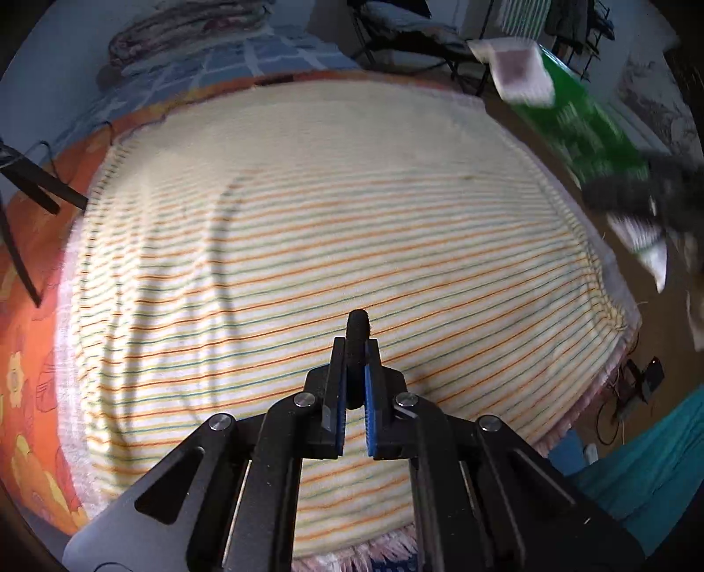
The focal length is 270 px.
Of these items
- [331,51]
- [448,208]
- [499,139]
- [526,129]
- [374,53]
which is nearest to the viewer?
[448,208]

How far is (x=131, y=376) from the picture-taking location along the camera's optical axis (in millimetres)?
120

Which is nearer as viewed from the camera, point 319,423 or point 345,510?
point 319,423

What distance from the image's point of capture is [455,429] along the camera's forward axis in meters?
0.068

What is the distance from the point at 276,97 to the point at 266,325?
304 millimetres

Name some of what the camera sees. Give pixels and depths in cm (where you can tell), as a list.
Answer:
- small black strip (357, 326)
- striped blanket (308, 220): 19.9 cm

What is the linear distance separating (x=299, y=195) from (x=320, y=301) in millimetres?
94

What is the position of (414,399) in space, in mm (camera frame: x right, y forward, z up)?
(19, 77, -37)

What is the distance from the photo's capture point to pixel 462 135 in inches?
12.27

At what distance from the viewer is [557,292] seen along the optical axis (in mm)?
203

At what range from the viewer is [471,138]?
313 mm

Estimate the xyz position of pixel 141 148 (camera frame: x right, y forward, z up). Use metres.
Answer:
(-0.262, 0.231, 0.162)

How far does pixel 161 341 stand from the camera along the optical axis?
0.451 feet

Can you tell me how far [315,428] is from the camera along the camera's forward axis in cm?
6.9

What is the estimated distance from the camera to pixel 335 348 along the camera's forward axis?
10.7 centimetres

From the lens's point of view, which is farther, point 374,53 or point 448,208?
point 374,53

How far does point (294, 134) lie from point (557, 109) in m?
0.251

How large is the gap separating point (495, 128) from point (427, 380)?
1.400ft
